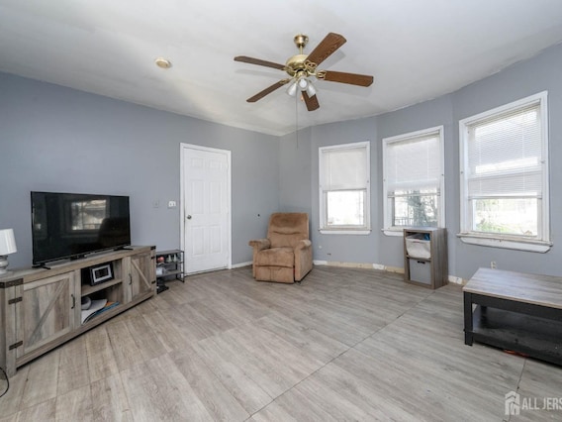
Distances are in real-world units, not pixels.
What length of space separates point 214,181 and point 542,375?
14.3ft

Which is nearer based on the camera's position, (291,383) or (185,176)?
(291,383)

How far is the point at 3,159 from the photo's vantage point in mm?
2646

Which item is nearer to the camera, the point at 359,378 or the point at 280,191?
the point at 359,378

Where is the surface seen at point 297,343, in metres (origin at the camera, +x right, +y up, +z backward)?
(0.14, -1.10, -1.93)

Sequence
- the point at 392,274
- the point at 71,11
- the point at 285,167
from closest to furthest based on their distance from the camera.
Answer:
the point at 71,11
the point at 392,274
the point at 285,167

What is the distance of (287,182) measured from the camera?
16.4 feet

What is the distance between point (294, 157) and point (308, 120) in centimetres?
86

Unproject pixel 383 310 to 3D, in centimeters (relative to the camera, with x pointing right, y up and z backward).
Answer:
(111, -107, -246)

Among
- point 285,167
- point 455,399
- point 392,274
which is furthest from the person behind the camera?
point 285,167

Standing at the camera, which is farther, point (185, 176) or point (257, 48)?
point (185, 176)

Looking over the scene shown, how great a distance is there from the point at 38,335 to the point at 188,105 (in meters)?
3.07

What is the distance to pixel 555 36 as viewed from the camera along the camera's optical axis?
2.06m

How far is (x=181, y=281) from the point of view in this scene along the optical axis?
145 inches

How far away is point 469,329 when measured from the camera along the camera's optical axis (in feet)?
5.82

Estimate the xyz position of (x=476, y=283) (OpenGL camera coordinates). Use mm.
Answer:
(1639, -608, -1863)

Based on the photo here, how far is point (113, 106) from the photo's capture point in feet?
10.9

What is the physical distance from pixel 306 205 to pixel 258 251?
151 cm

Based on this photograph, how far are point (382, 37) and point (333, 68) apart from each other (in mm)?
575

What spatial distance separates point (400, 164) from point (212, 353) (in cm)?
363

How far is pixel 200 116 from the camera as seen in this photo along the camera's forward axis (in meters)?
3.99

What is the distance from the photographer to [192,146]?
13.1ft

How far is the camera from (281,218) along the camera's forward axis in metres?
4.21
